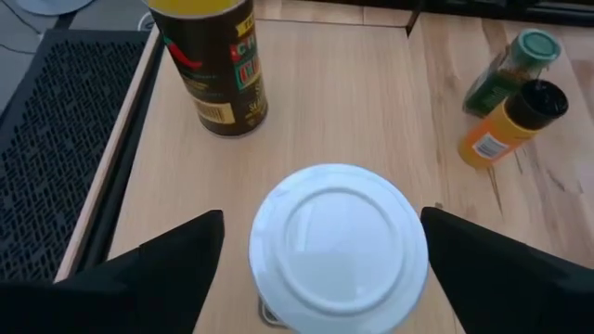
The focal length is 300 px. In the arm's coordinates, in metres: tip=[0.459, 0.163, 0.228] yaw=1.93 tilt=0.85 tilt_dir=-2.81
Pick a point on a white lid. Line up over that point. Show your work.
White lid: pixel (339, 246)
Spot straight below the gripper: (327, 222)
Error right in the image ≈ -0.001 m
Error up in the image ≈ -0.018 m
Image right, in the arm's axes = (cos(yaw), sin(yaw)) = (cos(1.93), sin(1.93)) = (-0.352, 0.936)
Image up, in the arm's axes = (-sin(yaw), cos(yaw)) = (-0.936, -0.352)
Move = error right * image right + error up * image up = -0.001 * (-0.352, 0.936) + (-0.018) * (-0.936, -0.352) = (0.017, 0.005) m
Goal = tip + move = (0.459, 0.163) + (0.017, 0.005) = (0.476, 0.168) m
Distance to move = sqrt(0.017^2 + 0.005^2) = 0.018 m
Lined up to begin with (within 0.02 m)? 0.018 < 0.02, so yes
